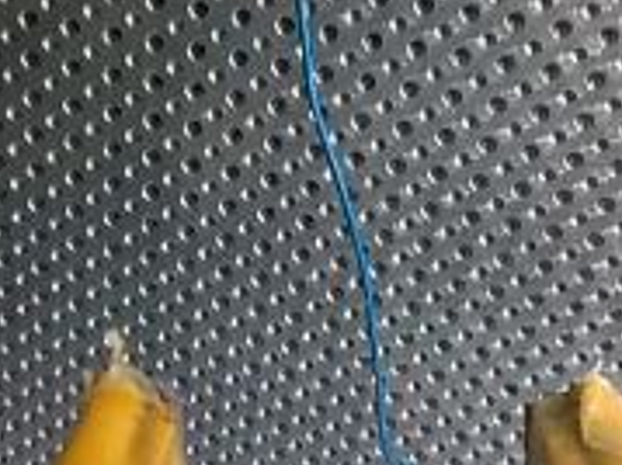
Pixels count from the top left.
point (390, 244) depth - 52.0 cm.
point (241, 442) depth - 60.6 cm.
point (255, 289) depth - 54.9 cm.
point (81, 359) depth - 59.5 cm.
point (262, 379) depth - 58.1 cm.
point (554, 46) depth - 45.5 cm.
